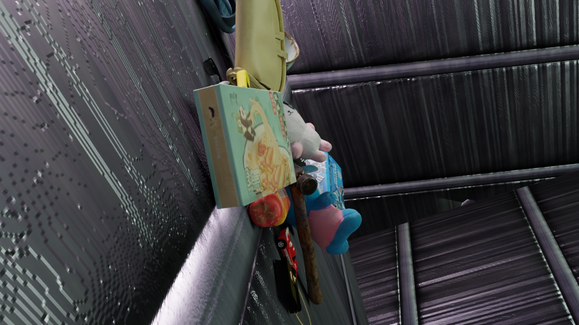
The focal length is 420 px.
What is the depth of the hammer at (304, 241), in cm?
80.1
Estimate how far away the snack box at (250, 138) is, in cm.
55.9
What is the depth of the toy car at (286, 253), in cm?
75.5
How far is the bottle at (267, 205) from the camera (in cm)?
67.4
